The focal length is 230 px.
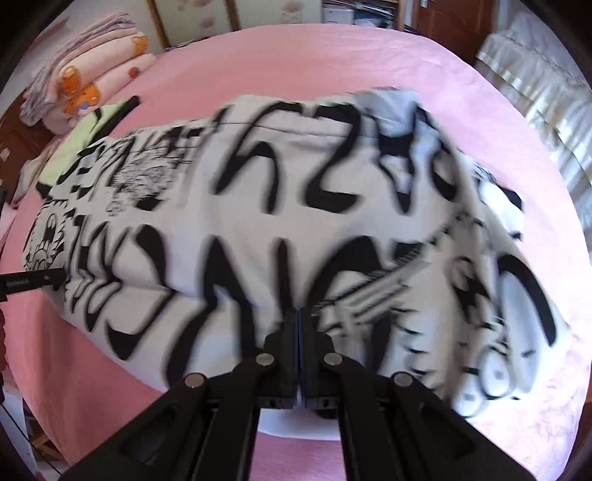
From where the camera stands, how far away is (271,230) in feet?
0.459

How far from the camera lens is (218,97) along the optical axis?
0.986 ft

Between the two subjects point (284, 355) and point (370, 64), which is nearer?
point (284, 355)

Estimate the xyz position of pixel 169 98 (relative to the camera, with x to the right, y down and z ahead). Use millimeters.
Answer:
(-276, -336, 346)

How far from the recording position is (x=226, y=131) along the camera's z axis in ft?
0.532

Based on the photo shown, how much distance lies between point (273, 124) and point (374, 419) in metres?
0.189

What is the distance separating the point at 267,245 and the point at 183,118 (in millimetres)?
306

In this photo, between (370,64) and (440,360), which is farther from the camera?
(370,64)

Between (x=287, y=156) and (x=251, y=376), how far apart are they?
5.71 inches

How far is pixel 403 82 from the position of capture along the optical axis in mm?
287

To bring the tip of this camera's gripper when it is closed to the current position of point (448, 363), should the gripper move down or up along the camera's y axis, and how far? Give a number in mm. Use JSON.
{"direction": "down", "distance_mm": 26}

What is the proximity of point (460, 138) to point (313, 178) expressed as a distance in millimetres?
239

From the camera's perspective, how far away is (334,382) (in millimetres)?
68

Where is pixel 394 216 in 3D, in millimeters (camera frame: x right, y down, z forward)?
(64, -25, 138)

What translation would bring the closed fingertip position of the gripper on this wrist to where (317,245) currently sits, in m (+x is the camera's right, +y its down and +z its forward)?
(0.011, -0.042, 0.005)

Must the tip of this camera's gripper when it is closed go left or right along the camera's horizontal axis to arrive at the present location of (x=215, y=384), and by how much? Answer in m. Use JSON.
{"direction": "left", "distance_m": 0.029}

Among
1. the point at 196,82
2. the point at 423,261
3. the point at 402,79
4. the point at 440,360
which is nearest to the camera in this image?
the point at 440,360

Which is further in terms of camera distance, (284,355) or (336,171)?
(336,171)

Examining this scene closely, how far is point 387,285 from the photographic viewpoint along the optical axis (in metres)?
0.124

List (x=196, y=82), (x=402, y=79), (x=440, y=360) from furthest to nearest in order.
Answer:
(x=196, y=82), (x=402, y=79), (x=440, y=360)

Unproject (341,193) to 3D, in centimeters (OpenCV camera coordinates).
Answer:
(2.9, -4.0, 14.5)

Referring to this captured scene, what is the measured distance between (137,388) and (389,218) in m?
0.218

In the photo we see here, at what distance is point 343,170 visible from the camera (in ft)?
0.498

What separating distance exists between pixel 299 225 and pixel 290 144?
6.8cm

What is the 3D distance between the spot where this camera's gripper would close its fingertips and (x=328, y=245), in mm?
45

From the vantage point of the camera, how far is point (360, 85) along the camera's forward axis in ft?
0.914

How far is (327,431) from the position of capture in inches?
3.66
